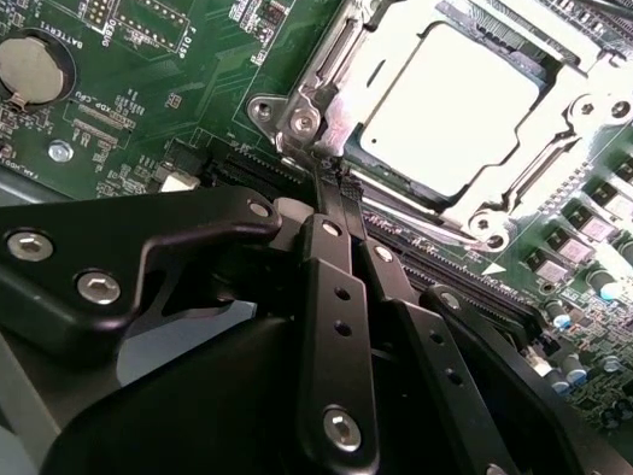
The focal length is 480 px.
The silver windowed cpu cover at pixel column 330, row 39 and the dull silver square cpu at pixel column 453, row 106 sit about 4.1 centimetres from each other.
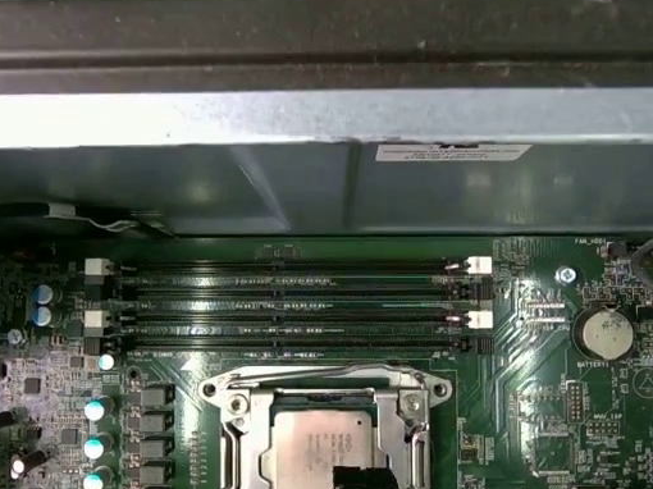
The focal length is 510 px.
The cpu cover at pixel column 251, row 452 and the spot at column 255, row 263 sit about 7.6 centimetres from each other.
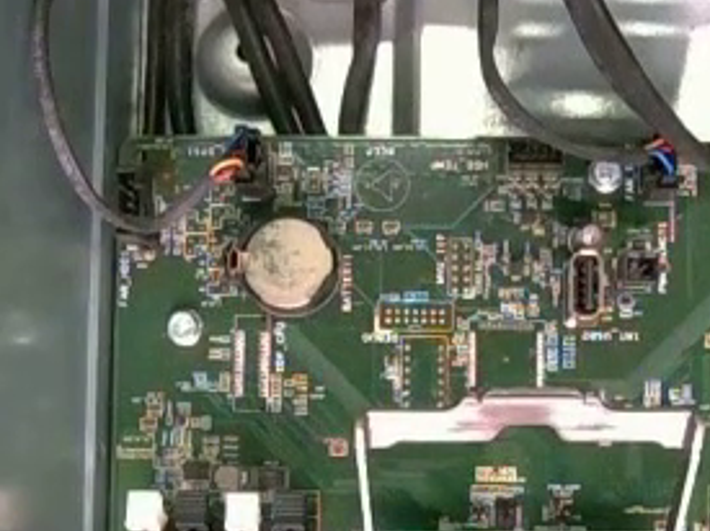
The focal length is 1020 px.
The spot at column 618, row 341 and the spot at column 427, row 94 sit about 7.7 centimetres from each other.
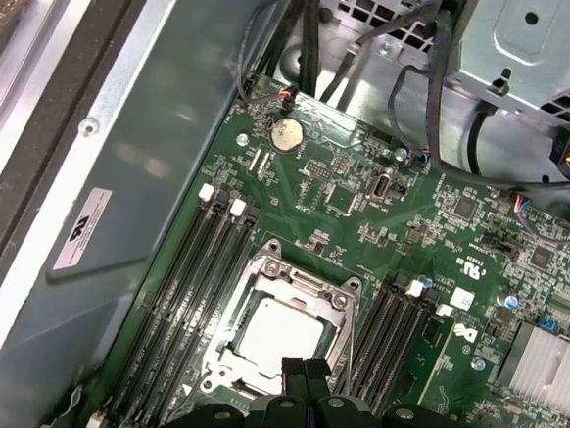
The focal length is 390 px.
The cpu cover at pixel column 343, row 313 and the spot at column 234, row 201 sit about 9.4 centimetres from each other.
